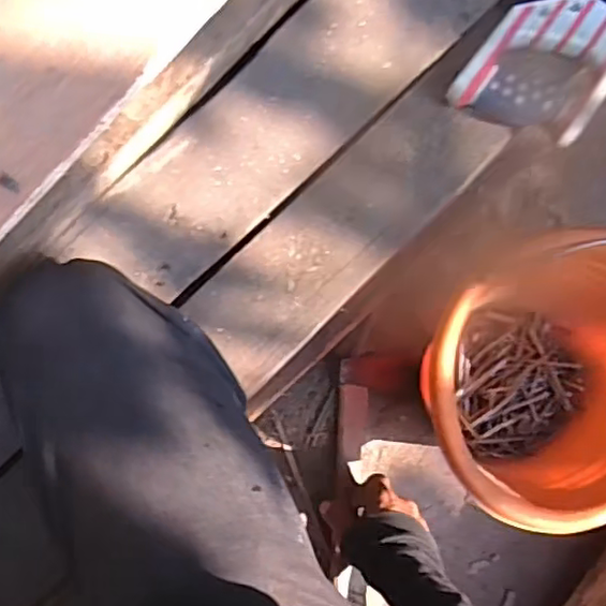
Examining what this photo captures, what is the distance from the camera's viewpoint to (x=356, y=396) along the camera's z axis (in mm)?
712

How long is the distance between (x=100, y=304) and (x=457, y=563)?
52.1 cm

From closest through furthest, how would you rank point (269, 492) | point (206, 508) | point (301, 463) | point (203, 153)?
1. point (206, 508)
2. point (269, 492)
3. point (203, 153)
4. point (301, 463)

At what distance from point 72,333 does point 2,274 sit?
107mm

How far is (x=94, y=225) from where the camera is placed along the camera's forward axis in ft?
1.756

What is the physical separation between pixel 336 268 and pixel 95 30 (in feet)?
0.955

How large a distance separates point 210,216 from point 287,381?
193mm

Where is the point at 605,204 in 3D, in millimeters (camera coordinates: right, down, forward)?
(321, -98, 814)

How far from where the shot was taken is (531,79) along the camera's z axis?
0.661 meters

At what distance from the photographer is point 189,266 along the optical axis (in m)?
0.556

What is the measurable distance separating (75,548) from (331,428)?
35.9 cm

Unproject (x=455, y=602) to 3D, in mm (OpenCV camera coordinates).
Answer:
(116, 233, 506)

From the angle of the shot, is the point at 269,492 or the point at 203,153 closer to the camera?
the point at 269,492

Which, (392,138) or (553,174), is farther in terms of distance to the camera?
(553,174)

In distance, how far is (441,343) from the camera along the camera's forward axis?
0.594 metres

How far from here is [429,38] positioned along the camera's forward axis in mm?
621

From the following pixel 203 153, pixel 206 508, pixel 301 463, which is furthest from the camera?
pixel 301 463

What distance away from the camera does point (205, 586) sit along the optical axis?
0.407m

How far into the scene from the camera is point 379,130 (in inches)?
25.75

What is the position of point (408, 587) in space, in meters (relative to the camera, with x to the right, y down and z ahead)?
(0.087, 0.240, 0.544)

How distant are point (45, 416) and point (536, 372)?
52.0 cm

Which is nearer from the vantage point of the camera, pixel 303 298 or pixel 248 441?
pixel 248 441

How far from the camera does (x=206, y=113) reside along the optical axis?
1.853ft
